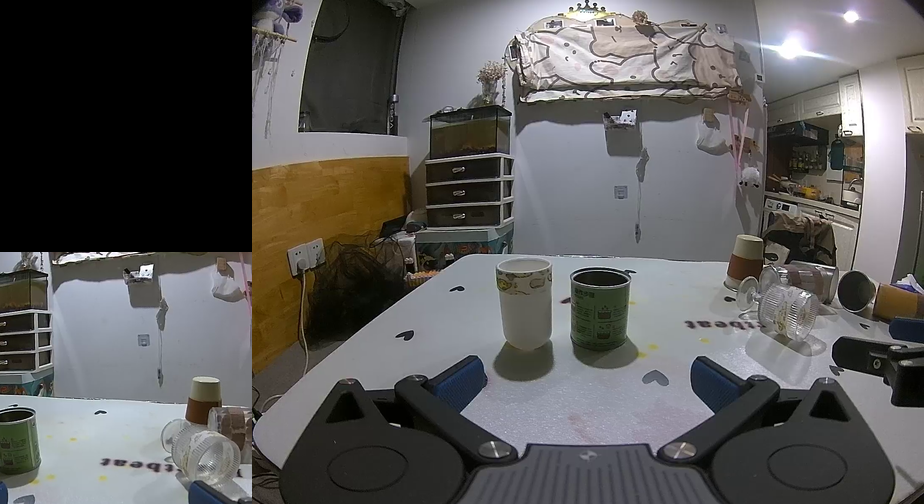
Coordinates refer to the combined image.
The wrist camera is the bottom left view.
Q1. Is the point at column 229, row 309 further back in the scene than the brown-sleeved paper cup seen at column 204, row 401? (Y/N)
A1. Y.

Q2. Find the depth of the point at column 106, row 296.
A2. 1.32 metres.

Q3. How far off is the point at column 166, row 448 from whoever took this picture?
A3. 0.43 metres.

Q4. Say how far the brown-sleeved paper cup seen at column 204, row 401 is from the point at column 241, row 354.
A4. 0.84 metres.

Q5. Which one is closer to the lens, the point at column 82, row 379 or the point at column 210, row 303, in this image?
A5. The point at column 210, row 303.

Q6. Estimate how far from the lens the point at column 12, row 477 is.
A6. 0.36 metres.

Q7. Along the viewing direction, how far away is the point at column 241, row 354?
A7. 1.24 metres.

